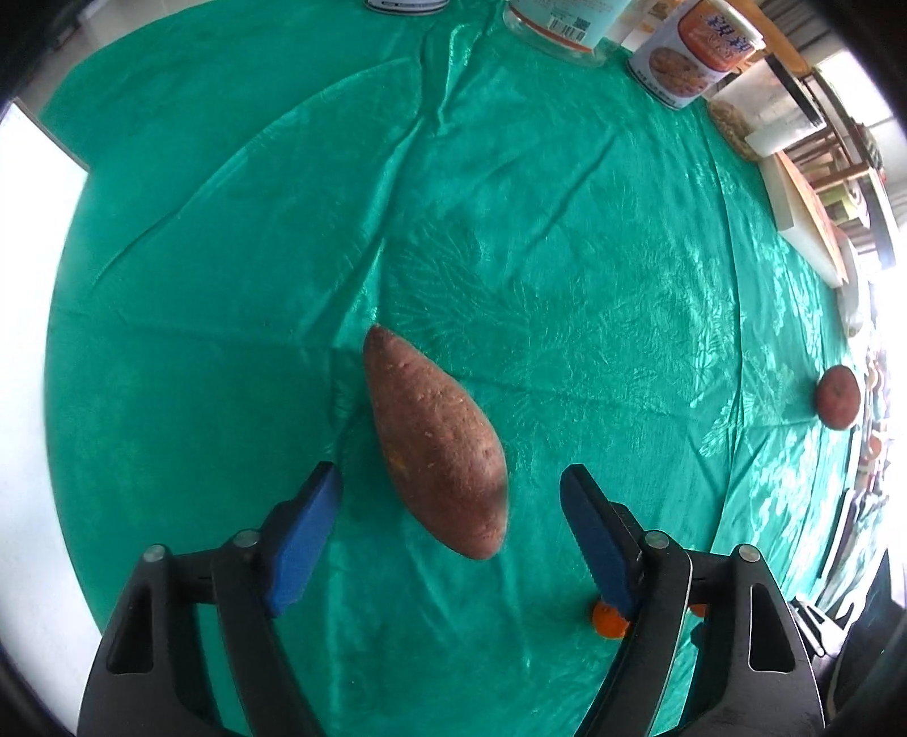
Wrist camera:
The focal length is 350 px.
The sweet potato near (435, 448) is roughly 1.4 inches across.
Between the green tablecloth near (567, 255) and the sweet potato near (435, 448), the one that lies farther from the camera is the green tablecloth.
The z-distance from the camera to the small orange near (609, 618) is 5.2 inches.
